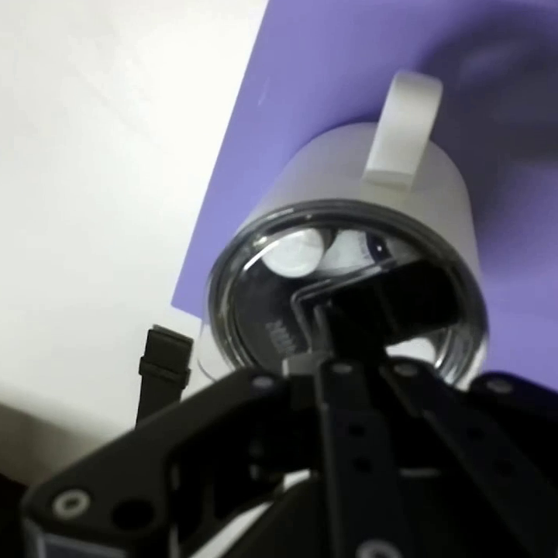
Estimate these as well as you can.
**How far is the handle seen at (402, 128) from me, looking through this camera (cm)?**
16.0 centimetres.

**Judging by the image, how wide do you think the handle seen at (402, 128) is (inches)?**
0.6 inches.

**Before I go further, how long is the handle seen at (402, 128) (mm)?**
34 millimetres.

